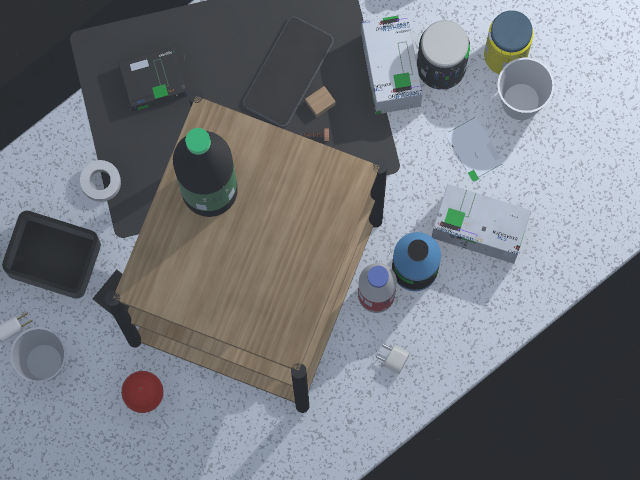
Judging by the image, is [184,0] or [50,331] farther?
[184,0]

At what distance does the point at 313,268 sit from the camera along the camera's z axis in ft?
11.367

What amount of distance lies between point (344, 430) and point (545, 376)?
987mm

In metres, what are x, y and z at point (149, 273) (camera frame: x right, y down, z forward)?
(-0.228, 0.045, 3.465)

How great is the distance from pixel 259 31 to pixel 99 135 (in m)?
0.289

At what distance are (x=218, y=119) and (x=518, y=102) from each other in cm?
59.2

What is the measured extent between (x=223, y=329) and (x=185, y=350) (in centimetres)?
38.2

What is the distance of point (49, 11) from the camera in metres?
4.860

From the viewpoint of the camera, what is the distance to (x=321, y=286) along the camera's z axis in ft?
11.352

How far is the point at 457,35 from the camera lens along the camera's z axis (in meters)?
3.779

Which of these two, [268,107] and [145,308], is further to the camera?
[268,107]

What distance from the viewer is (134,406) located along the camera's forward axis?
12.394 ft

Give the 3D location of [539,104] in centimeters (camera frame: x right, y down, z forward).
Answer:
(32.9, -20.3, 388.7)

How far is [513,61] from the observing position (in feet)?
12.503

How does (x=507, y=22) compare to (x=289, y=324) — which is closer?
(x=289, y=324)

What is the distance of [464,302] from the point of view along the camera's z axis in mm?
3849

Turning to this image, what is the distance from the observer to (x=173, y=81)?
3883mm
